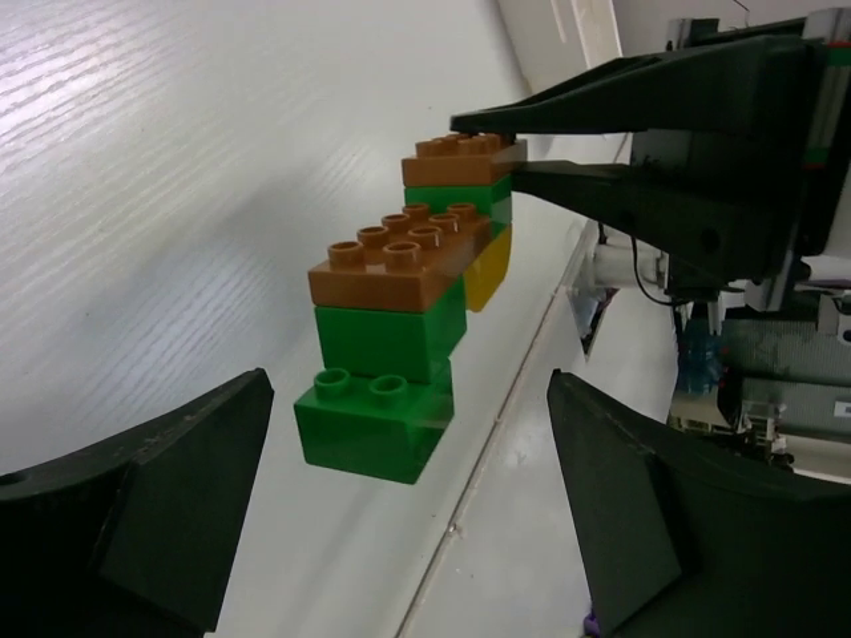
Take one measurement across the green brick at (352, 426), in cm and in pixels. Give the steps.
Physical size ≈ 3.7 cm
Opposite edges: (298, 430), (448, 421)
Apparent size = √((448 - 298)² + (430 - 421)²) = 150 px
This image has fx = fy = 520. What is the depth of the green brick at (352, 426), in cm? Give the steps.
Distance from the camera = focal length · physical size / apparent size = 520 · 3.7 / 150 = 12.8 cm
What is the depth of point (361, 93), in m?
0.30
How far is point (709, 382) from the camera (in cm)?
467.9
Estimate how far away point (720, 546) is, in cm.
6.4
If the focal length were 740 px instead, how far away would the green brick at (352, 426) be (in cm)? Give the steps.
Distance from the camera = focal length · physical size / apparent size = 740 · 3.7 / 150 = 18.3 cm
